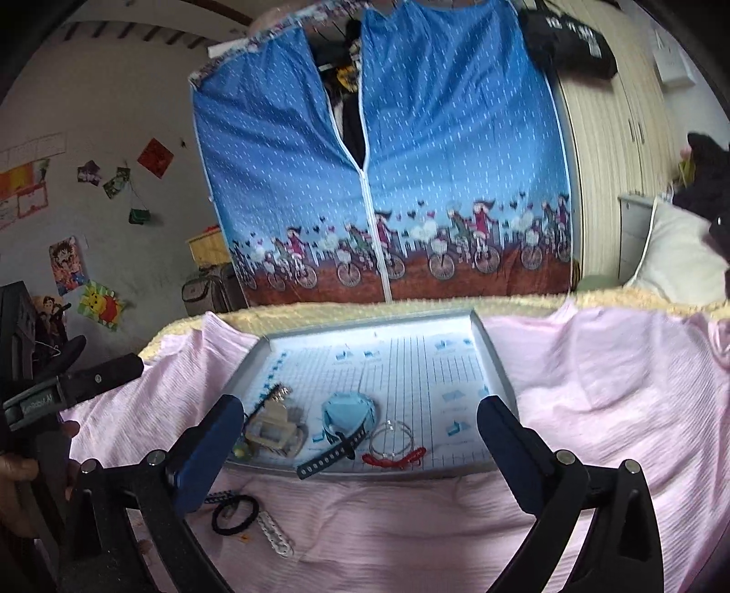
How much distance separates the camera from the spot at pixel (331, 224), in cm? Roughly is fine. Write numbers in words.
one hundred two centimetres
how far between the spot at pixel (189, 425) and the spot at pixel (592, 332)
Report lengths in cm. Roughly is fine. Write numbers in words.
fifty-eight centimetres
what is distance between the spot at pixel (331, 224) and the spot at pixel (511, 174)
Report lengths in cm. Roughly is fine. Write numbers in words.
sixty-eight centimetres
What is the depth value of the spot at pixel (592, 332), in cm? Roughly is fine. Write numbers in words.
thirty centimetres
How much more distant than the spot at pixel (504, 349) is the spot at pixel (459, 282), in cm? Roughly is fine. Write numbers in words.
sixty-five centimetres
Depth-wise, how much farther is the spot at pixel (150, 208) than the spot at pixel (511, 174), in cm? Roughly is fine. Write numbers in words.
ninety-eight centimetres
